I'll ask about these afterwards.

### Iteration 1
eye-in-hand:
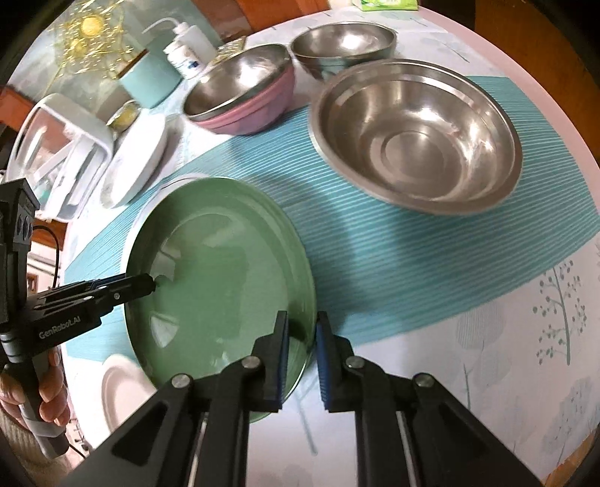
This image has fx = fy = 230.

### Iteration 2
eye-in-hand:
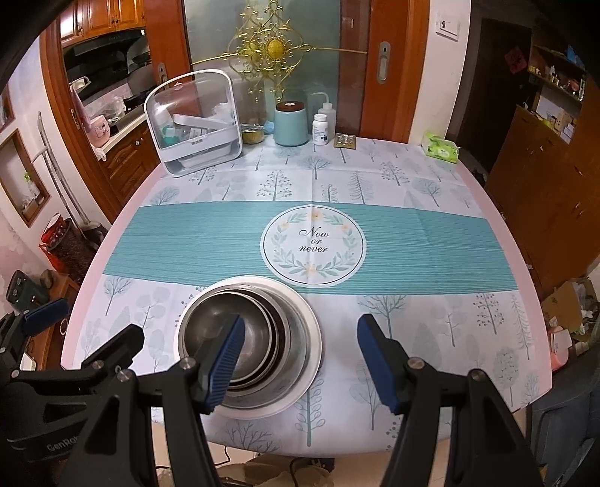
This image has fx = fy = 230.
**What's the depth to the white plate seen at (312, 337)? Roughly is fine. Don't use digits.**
Three hundred eleven millimetres

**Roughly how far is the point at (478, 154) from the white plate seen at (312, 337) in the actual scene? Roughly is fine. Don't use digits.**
Three thousand three hundred sixty-eight millimetres

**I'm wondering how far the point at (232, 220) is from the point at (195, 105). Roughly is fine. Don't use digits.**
Three hundred eighty-eight millimetres

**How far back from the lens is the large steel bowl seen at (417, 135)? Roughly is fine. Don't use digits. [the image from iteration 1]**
One hundred fifty-five millimetres

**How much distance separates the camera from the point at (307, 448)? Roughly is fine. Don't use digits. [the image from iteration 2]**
Two hundred thirty millimetres

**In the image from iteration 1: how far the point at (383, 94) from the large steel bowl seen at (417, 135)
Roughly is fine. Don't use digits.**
Forty-five millimetres

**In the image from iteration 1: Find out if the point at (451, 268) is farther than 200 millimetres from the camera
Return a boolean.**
False

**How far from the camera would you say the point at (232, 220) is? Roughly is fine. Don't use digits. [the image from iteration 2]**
Four hundred seventy-seven millimetres

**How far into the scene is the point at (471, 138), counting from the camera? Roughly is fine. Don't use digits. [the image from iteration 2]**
Two thousand two hundred four millimetres

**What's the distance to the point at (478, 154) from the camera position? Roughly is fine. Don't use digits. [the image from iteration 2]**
Two thousand one hundred fifty-five millimetres

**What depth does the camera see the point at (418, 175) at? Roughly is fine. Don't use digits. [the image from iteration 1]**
One hundred fifty millimetres

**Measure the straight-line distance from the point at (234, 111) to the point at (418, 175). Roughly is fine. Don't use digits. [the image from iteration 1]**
One hundred fifty-four millimetres

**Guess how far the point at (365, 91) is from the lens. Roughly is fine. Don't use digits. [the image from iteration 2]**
Six hundred eight millimetres

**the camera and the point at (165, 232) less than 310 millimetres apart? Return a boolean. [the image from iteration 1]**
True

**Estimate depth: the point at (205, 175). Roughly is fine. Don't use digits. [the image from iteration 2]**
Five hundred eighty-eight millimetres

